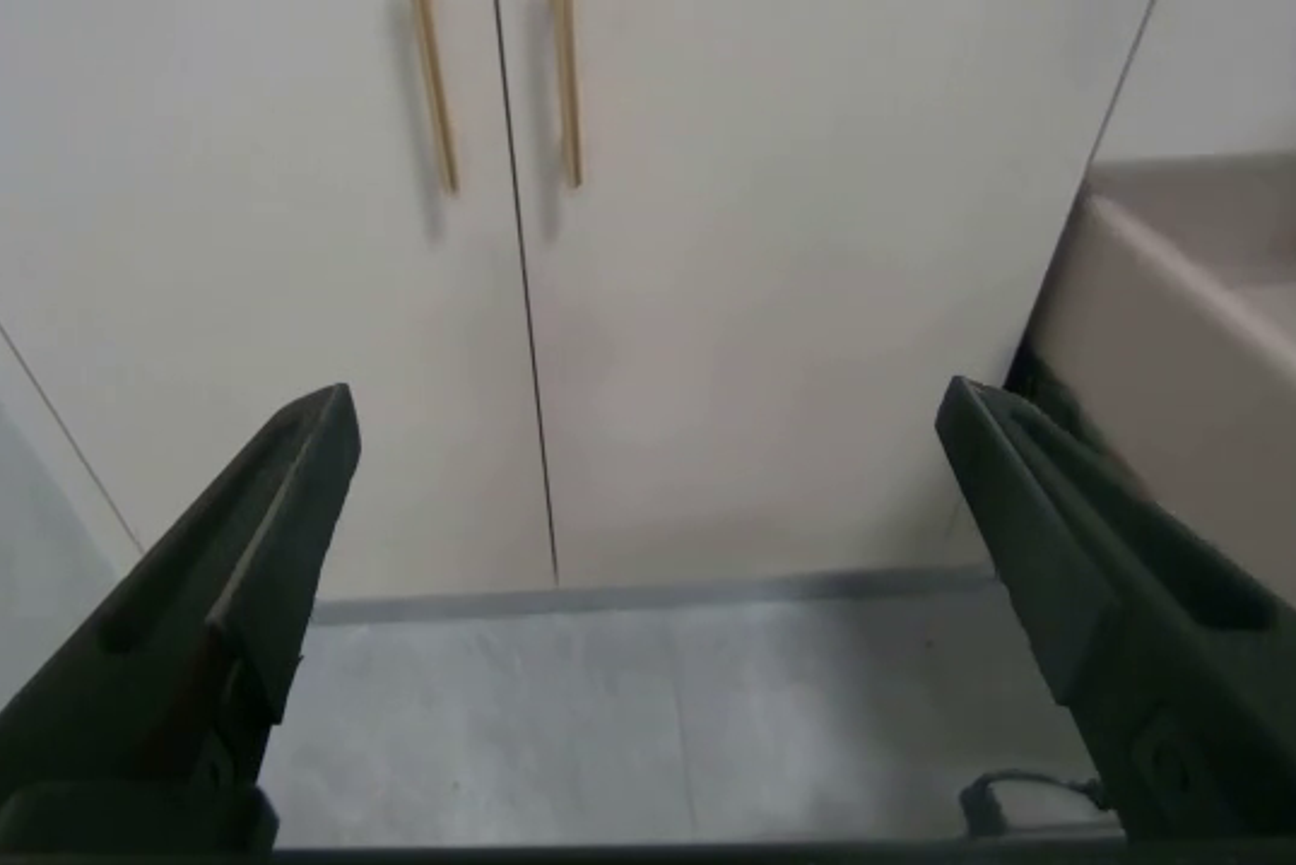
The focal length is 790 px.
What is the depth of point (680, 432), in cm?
70.3
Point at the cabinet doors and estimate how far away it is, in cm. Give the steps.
Position in the image: (793, 287)
Edges: (531, 292), (1034, 292)
Apparent span = 1034 - 531 = 503 px
Physical span ≈ 39.7 cm
Depth = focal length × physical span / apparent span = 790 × 39.7 / 503 = 62.4 cm
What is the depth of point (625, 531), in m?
0.789
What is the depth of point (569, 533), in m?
0.784
